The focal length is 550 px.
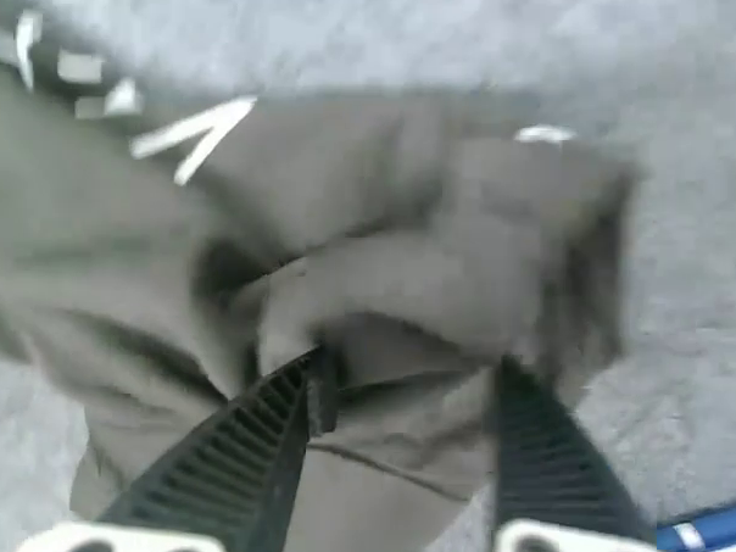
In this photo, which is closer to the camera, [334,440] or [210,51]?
[210,51]

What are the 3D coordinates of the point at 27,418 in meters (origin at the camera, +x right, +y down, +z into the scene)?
(-0.119, 0.050, 0.194)

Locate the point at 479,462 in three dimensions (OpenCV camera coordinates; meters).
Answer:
(0.037, 0.062, 0.181)

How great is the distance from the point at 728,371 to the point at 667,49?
11.0cm

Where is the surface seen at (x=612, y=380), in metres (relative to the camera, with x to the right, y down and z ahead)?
(0.084, 0.036, 0.188)

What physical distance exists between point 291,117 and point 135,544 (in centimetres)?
11.4

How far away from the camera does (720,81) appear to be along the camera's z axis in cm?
15.2

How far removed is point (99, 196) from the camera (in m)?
0.15

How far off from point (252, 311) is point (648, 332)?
0.423 ft

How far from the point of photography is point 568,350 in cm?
16.3

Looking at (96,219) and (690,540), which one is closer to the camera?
(96,219)

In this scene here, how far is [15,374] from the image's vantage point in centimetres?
18.8

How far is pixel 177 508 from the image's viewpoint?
0.08 meters

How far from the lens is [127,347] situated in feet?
0.54

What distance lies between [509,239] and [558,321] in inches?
1.18

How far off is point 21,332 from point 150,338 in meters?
0.04

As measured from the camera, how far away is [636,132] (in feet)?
0.52

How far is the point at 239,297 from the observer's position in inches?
6.33

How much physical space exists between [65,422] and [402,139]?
15.2cm

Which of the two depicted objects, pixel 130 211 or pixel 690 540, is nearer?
pixel 130 211

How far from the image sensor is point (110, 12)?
146 millimetres
